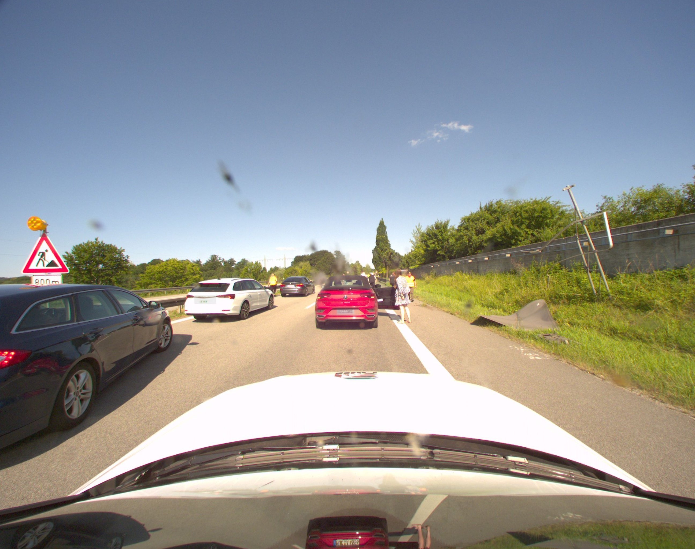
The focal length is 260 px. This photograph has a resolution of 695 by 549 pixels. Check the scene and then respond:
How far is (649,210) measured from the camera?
8.87 metres

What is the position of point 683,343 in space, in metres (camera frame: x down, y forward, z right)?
(1.34, 5.02, 6.38)

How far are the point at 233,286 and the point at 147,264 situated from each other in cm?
4224

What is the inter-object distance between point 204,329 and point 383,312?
6204mm

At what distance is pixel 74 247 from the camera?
29473 mm

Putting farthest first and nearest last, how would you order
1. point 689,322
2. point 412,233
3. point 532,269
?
point 412,233 > point 532,269 > point 689,322

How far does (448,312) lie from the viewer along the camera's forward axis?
1027cm

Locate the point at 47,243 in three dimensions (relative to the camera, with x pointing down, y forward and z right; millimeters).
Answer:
(-742, 6663, -7804)

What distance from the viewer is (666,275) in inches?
266

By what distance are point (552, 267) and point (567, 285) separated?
1.81 m

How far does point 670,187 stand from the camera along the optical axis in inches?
325

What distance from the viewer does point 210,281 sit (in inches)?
347

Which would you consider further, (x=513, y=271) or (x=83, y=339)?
(x=513, y=271)

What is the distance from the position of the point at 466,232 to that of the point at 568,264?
1084 centimetres

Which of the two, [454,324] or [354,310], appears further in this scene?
[454,324]

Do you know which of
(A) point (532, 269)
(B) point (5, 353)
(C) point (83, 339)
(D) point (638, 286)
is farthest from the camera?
(A) point (532, 269)

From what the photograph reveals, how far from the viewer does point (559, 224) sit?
15.4m

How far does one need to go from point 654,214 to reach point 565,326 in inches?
211

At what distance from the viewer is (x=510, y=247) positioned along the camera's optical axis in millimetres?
17289

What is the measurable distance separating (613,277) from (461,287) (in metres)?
9.26

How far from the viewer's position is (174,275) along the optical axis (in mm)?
40371

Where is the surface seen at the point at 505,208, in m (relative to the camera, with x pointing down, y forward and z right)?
(-4.97, 20.32, 11.94)

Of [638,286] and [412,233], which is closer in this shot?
[638,286]
